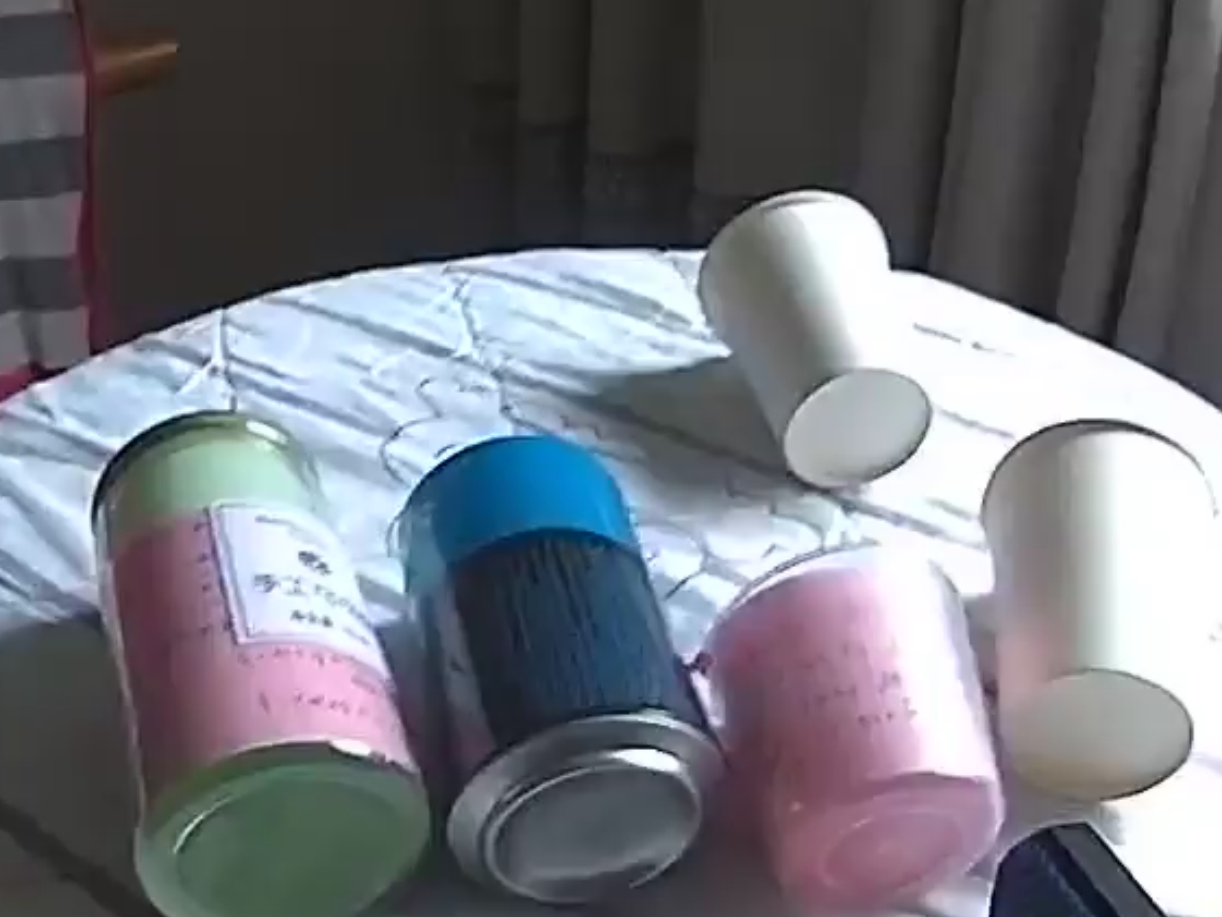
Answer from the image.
1. Which side edge of the image, right or left, would the white paper cup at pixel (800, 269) reach first if pushed sideways along the shortest route out?
Right.
2. Is there more horizontal room between the white paper cup and the right edge of the photo than between it and the left edge?
No.
